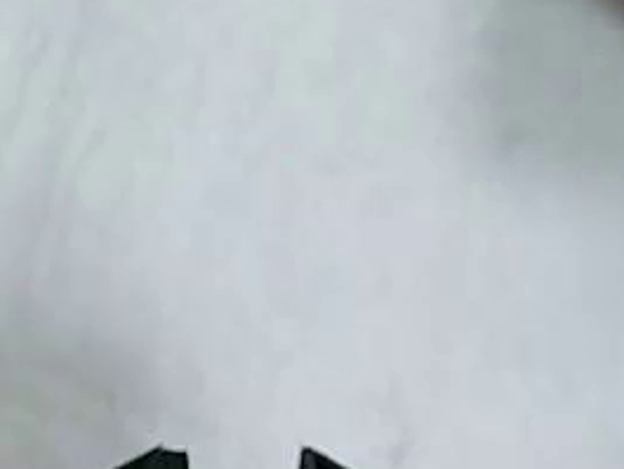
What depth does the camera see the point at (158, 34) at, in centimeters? About 17.5 centimeters from the camera.
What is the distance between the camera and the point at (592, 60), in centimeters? Roughly 17.8 centimeters from the viewpoint.
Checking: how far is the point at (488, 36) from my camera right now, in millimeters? It's 178 millimeters away.
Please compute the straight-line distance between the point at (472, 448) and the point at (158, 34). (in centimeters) ~8.2 centimeters
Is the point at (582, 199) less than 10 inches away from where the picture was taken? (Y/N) Y
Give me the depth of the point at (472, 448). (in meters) Somewhere near 0.158 meters.
